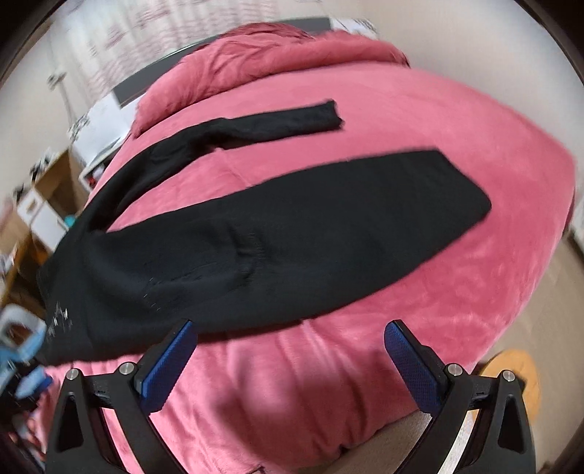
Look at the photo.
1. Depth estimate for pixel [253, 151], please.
Around 34 cm
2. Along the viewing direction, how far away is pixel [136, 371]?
Around 6 cm
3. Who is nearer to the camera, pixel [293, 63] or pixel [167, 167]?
Pixel [167, 167]
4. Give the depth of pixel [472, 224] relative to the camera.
Around 19 cm
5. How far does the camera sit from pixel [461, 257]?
Around 18 cm
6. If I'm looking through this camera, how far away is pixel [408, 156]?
Around 26 cm
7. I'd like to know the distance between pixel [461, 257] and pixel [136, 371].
Around 26 cm
